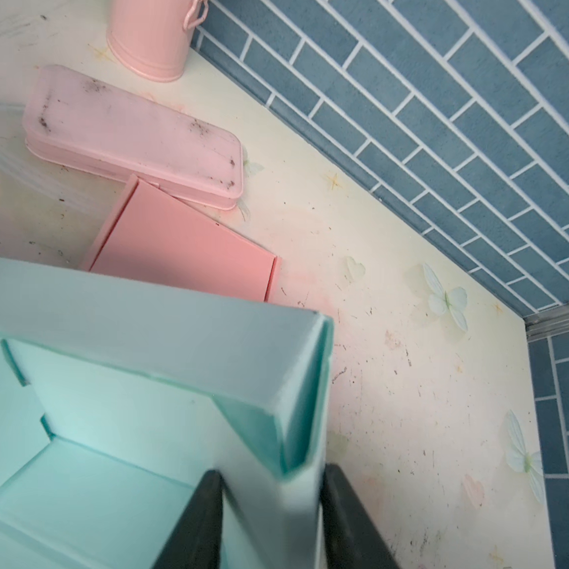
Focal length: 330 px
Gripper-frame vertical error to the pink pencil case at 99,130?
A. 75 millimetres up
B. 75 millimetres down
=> A
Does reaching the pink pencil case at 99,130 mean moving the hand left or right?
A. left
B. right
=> A
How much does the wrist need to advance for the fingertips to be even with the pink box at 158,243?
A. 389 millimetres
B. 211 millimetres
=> B
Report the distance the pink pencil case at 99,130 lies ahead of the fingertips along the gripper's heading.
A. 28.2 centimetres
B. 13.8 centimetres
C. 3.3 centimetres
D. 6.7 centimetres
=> A
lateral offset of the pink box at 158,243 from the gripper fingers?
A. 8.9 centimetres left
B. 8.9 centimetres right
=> A
